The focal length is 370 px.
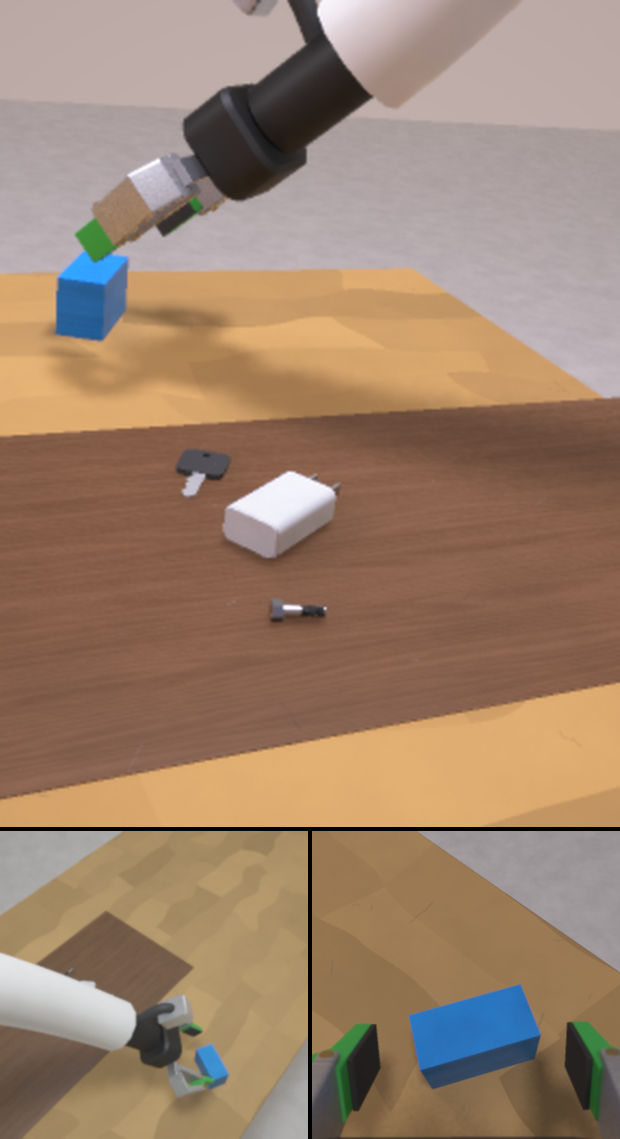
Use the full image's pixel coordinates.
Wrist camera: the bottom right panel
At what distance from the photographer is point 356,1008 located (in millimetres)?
235

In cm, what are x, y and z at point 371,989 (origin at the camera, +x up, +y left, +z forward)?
(-0.3, 6.2, 24.1)

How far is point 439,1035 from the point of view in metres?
0.18

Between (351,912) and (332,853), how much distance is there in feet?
0.24

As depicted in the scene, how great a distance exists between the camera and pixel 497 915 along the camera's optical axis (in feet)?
0.86

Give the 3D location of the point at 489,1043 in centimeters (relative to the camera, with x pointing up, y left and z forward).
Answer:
(-2.8, -1.1, 17.8)

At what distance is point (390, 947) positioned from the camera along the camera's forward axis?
10.10 inches

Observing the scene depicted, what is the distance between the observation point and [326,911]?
0.28 meters

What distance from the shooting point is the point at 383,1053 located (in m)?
0.22

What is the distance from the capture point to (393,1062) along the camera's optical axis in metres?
0.22

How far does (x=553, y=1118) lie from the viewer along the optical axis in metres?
0.19
